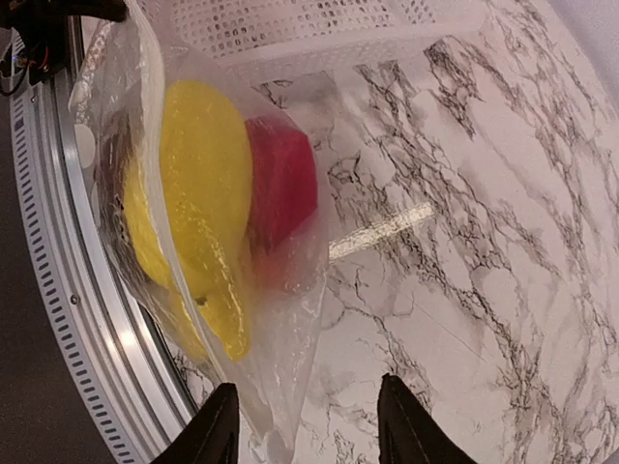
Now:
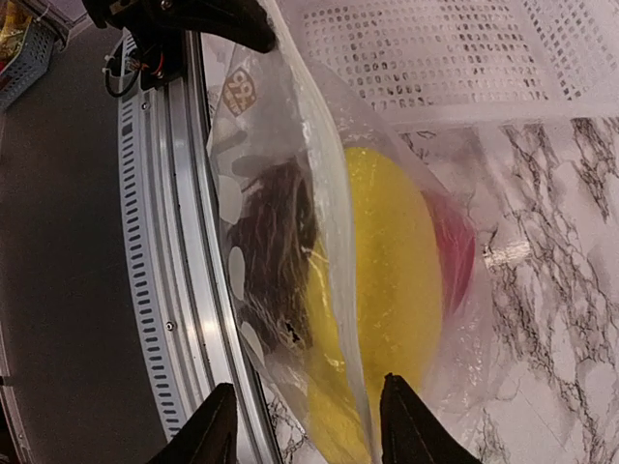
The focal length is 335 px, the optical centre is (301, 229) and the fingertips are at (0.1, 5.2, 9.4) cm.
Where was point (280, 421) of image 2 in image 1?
[190, 374]
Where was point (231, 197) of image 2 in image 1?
[85, 141]
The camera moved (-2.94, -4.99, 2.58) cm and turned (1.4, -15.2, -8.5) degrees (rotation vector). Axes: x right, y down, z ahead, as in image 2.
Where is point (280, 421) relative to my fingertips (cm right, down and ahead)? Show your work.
Same point in image 1: (190, 374)
Lens distortion: too large to triangulate
Depth: about 29.0 cm
Right of the camera: about -2.0 cm
Down from the camera: about 18.8 cm
From the fingertips = (right, down, depth) - fingertips = (-2.0, 18.8, 29.0) - (0.1, 5.2, 9.4) = (-2.1, 13.6, 19.6) cm
Is that point where the fingertips would close? no
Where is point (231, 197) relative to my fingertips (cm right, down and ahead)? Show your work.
Same point in image 1: (85, 141)
Lens distortion: too large to triangulate
Depth: about 17.5 cm
Right of the camera = (x - centre x) * depth / focal length = (231 - 301) * 17.5 / 335 = -3.7 cm
Down from the camera = (y - centre y) * depth / focal length = (197 - 229) * 17.5 / 335 = -1.7 cm
From the fingertips = (right, down, depth) - fingertips = (-3.7, -1.7, 17.5) - (0.1, 5.2, 9.4) = (-3.8, -6.9, 8.1) cm
Is that point where the fingertips would close? no
